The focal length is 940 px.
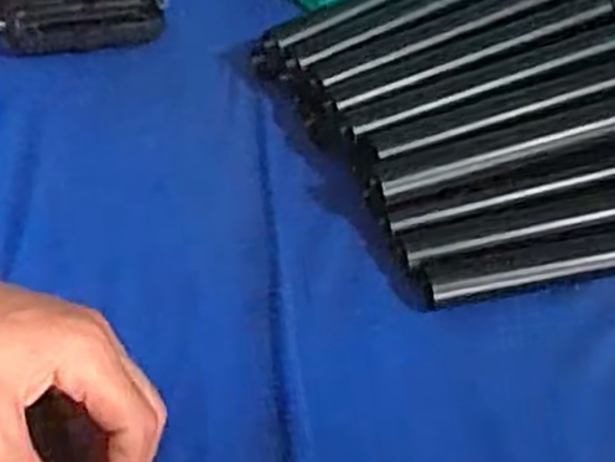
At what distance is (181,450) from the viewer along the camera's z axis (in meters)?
0.455

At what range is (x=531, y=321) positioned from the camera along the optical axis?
51.4cm

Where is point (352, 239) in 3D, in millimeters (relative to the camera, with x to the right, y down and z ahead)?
(27, 5, 559)

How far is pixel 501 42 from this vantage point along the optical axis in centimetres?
61.5

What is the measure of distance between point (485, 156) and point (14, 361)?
29.8cm

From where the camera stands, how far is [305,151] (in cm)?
60.7

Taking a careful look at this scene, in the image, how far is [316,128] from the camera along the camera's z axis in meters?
0.603

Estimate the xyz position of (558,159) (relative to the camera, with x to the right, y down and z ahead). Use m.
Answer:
(0.152, -0.043, 0.560)

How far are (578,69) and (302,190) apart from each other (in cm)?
19.3

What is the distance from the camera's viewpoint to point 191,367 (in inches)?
19.15

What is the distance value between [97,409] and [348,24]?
1.134ft

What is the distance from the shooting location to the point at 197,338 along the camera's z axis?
0.500m

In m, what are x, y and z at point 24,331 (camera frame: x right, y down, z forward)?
(-0.112, 0.040, 0.374)

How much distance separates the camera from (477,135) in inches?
21.94

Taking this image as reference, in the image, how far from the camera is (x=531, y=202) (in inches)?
21.62
